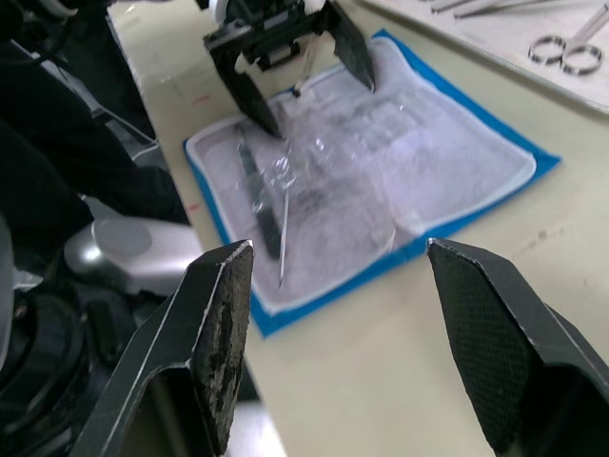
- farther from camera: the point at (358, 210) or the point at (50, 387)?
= point at (50, 387)
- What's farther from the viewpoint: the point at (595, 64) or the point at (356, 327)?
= point at (595, 64)
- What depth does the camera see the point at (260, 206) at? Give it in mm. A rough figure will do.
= 230
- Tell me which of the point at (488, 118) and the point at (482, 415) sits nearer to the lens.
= point at (482, 415)
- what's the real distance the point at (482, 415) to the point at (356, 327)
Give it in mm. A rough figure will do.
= 110
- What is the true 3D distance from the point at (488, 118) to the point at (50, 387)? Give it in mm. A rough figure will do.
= 345
